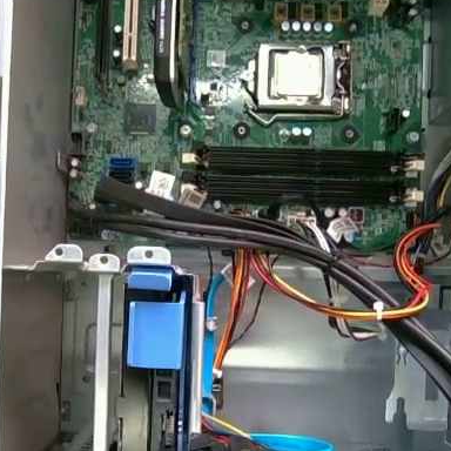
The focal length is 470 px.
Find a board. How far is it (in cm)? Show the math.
Position in the image: (121, 118)
Edges: (74, 93), (422, 93)
Apparent span = 422 - 74 = 348 px
Actual span ≈ 24.2 cm
Distance from the camera = focal length * actual span / apparent span = 470 * 24.2 / 348 = 32.7 cm
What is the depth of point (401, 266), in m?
0.28
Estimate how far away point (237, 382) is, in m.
0.34
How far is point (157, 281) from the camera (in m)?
0.18
